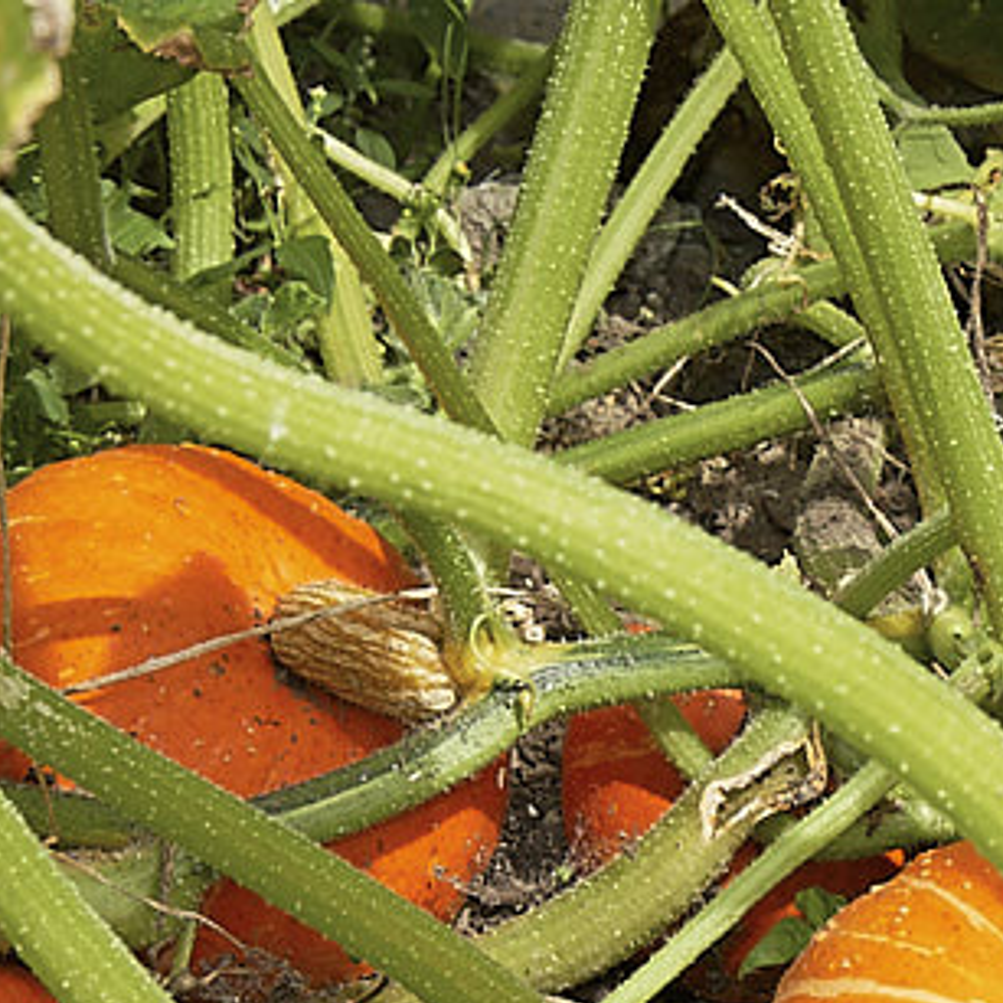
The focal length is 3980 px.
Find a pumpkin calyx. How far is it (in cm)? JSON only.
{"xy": [367, 648], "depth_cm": 151.5}
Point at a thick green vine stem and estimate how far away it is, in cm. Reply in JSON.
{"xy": [916, 753], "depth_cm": 107.8}
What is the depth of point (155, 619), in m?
1.532
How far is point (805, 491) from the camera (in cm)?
182.0
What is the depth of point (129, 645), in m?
1.522
